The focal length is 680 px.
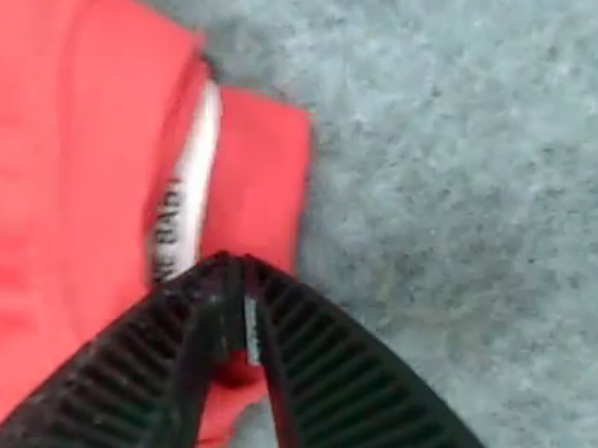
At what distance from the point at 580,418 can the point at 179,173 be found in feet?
0.335

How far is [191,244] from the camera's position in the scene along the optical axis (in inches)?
5.00

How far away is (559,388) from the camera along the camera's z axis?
0.149 m

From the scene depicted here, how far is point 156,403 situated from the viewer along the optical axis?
9.6cm

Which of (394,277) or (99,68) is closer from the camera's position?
(99,68)

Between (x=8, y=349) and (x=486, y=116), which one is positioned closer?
(x=486, y=116)

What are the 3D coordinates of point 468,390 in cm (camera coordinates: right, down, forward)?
(3.6, 3.5, 14.9)

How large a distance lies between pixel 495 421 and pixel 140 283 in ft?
0.274

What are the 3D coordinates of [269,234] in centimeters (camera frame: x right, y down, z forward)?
(-0.6, 0.2, 12.7)

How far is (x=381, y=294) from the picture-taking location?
0.452ft

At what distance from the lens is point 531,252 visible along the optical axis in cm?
13.4

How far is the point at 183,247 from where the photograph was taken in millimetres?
127

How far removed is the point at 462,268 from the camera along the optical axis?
135mm

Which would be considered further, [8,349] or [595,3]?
[8,349]

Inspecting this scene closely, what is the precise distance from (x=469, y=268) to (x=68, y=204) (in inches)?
3.07

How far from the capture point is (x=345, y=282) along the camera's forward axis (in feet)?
0.448

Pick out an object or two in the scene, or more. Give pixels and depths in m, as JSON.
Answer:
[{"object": "printed white label", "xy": [188, 188], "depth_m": 0.122}]

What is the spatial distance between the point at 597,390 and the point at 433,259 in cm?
4.9
